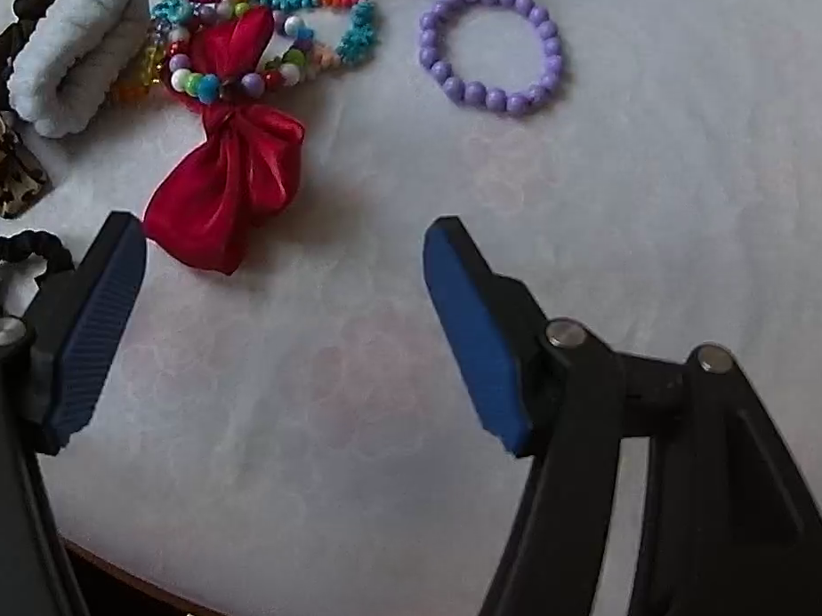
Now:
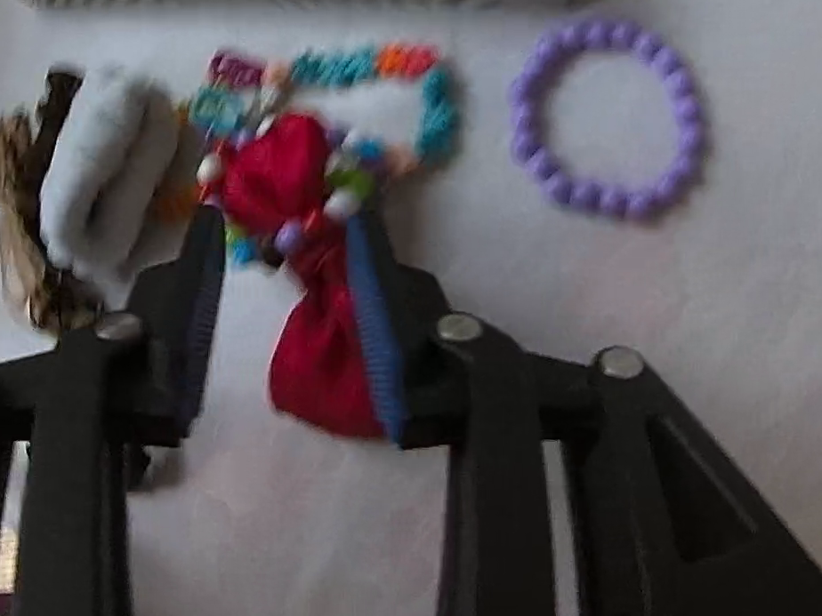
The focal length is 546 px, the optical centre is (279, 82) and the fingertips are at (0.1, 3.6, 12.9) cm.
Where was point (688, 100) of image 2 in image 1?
[553, 41]
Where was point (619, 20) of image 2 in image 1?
out of view
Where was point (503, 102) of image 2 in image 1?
[414, 29]
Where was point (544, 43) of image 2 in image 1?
out of view
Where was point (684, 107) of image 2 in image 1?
[550, 45]
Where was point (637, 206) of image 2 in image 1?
[515, 105]
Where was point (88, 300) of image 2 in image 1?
[33, 171]
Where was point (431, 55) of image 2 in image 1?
out of view
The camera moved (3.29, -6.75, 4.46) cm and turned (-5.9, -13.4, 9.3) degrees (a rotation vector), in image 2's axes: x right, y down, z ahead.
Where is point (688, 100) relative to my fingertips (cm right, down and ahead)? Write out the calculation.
Same point in image 1: (553, 41)
Lens distortion: too large to triangulate
Estimated depth: about 13.5 cm
Right of the camera: about 12.7 cm
Down from the camera: about 0.5 cm
From the fingertips = (right, down, depth) - fingertips = (12.7, 0.5, 13.5) - (0.1, 3.6, 12.9) = (12.6, -3.1, 0.6) cm
Between the fingers? no
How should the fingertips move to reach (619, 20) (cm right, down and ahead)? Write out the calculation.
Same point in image 1: out of view, so can't triangulate
Estimated depth: about 16.1 cm
Right of the camera: about 11.7 cm
Down from the camera: about -2.2 cm
From the fingertips = (right, down, depth) - fingertips = (11.7, -2.2, 16.1) - (0.1, 3.6, 12.9) = (11.6, -5.8, 3.2) cm
Between the fingers? no
